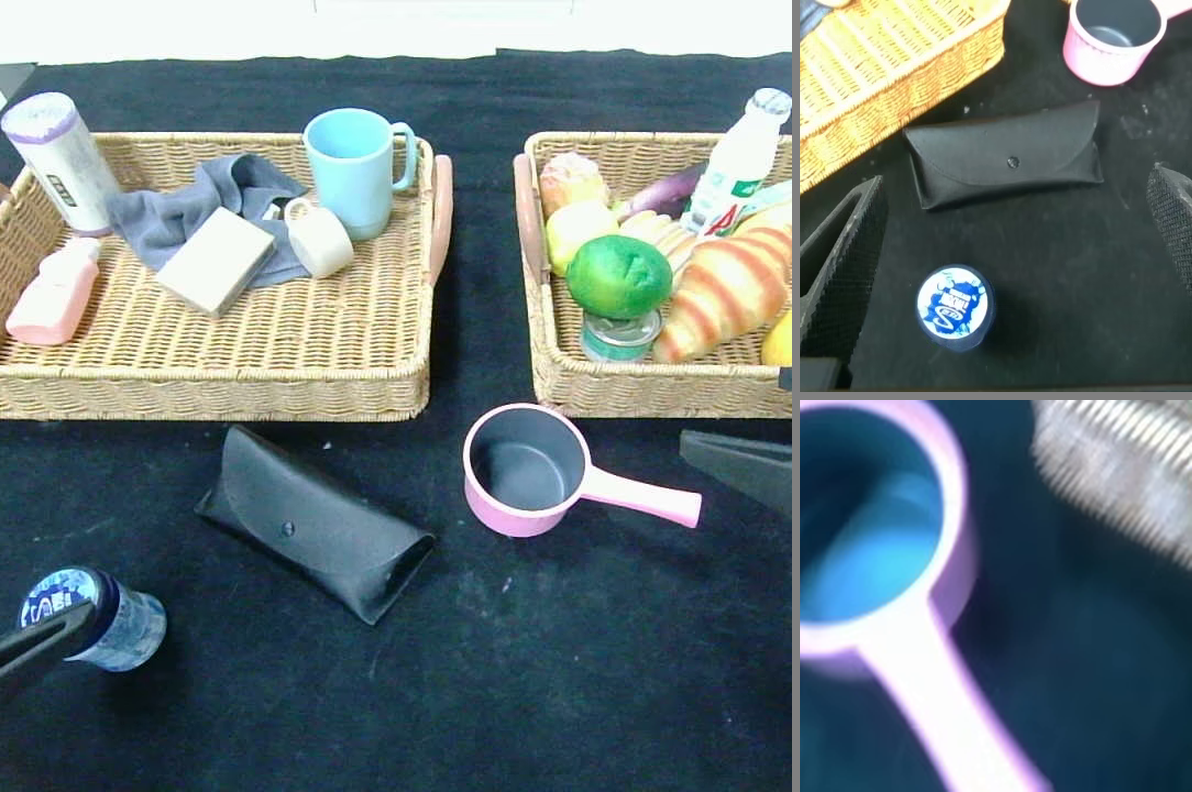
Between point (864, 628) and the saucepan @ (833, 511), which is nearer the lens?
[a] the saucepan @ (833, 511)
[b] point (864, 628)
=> b
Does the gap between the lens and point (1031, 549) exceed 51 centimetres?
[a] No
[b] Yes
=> a
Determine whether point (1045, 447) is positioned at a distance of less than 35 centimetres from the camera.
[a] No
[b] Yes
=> b
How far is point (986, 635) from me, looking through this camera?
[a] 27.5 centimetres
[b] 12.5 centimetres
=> a
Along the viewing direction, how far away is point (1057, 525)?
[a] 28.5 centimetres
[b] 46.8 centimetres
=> a
